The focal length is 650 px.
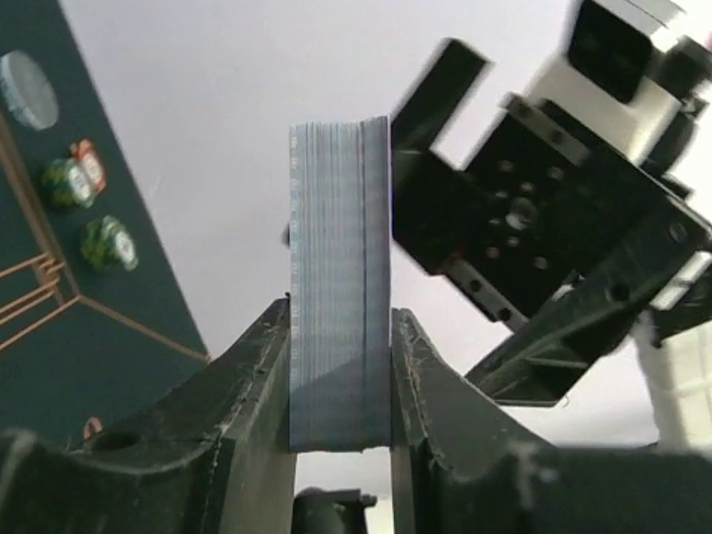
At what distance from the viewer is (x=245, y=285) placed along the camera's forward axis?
764 mm

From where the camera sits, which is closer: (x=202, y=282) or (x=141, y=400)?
(x=141, y=400)

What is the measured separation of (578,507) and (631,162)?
292mm

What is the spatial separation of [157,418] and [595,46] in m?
0.25

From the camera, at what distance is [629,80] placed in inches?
10.62

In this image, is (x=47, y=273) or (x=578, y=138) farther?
(x=47, y=273)

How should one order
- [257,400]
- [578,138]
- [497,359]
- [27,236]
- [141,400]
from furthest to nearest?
[141,400] → [27,236] → [578,138] → [497,359] → [257,400]

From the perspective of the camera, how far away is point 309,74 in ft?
2.35

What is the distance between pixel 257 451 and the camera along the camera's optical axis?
95mm

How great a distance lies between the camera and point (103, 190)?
24.07 inches

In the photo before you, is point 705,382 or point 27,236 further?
point 27,236

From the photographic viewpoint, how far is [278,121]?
0.72 m

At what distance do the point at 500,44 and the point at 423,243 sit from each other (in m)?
0.47

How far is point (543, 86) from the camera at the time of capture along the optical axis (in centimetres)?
29.7

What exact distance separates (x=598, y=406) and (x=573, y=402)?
0.03 metres

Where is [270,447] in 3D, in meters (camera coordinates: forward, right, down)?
(0.108, -0.014, 0.029)

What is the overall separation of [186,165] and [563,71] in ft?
1.72

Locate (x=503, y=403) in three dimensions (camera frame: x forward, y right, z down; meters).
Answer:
(0.276, 0.062, 0.057)

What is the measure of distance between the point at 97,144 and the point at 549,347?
1.715 feet

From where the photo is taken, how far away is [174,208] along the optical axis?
29.21 inches

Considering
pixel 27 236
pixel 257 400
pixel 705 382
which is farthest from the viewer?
pixel 27 236

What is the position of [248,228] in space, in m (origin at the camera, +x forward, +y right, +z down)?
(0.749, -0.123, -0.045)

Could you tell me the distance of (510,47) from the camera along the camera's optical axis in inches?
28.05
